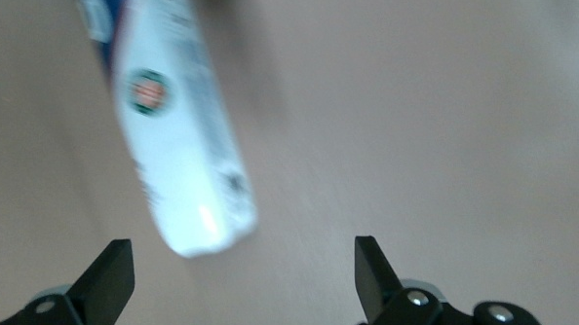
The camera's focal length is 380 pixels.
How should I move, left or right, to get my gripper in line with the can at <135, 7>? Left.
From what the wrist cam shows, up or down to be dead-on the can at <135, 7>? Up.
find the forward offset of the can at <135, 7> from the fingertips along the gripper's axis
No need to be exact. 9 centimeters.
